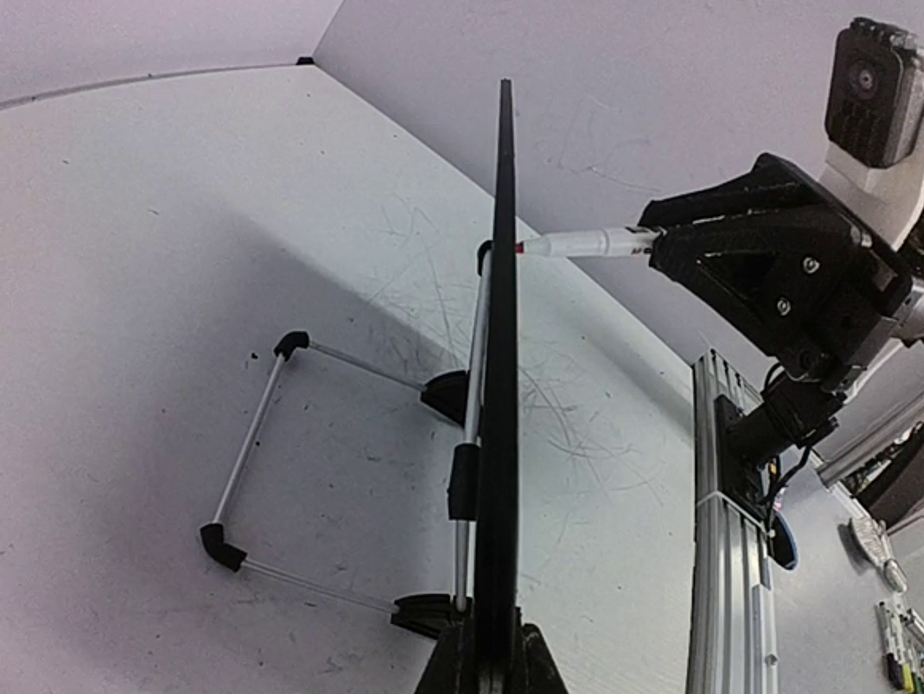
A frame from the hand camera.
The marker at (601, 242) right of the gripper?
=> yes
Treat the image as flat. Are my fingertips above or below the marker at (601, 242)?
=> below
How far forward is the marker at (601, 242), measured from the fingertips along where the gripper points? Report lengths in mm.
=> 118
